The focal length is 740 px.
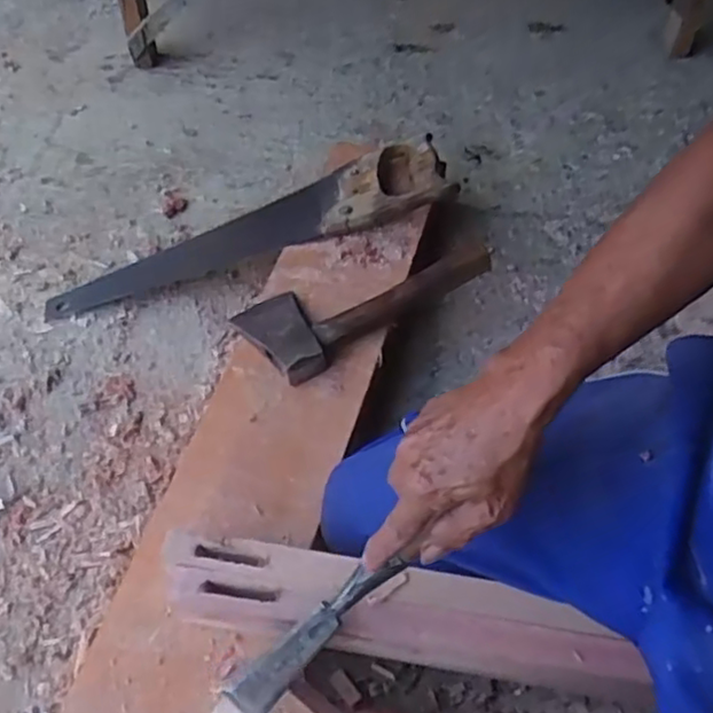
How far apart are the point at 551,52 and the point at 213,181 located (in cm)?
62.5

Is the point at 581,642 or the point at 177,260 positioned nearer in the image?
the point at 581,642

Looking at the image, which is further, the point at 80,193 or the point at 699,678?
the point at 80,193

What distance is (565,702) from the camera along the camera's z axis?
66.0 centimetres

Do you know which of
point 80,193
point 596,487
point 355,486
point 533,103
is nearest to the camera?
point 596,487

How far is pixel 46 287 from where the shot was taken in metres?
0.932

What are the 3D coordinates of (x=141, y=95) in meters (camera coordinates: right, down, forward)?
(-0.342, -0.415, 1.175)

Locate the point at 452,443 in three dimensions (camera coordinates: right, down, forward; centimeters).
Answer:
(6.1, 5.5, 46.9)

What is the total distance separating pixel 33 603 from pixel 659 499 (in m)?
0.573

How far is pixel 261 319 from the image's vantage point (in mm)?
801

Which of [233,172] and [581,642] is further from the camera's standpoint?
[233,172]

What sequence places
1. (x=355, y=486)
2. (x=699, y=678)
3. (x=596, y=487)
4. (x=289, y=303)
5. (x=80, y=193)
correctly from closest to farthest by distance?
(x=699, y=678)
(x=596, y=487)
(x=355, y=486)
(x=289, y=303)
(x=80, y=193)

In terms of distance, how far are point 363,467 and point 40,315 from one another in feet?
1.582

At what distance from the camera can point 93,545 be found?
73.9 centimetres

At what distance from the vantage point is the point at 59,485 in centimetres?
77.6

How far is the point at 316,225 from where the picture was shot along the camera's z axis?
35.20 inches

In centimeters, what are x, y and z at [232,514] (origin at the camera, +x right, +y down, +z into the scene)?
(-11.7, 14.8, 69.3)

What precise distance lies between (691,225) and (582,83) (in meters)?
0.826

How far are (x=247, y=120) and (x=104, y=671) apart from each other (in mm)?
803

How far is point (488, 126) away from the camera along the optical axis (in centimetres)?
112.3

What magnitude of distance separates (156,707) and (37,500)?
10.74 inches

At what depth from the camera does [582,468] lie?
0.561 metres

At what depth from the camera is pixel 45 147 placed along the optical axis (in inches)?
42.79
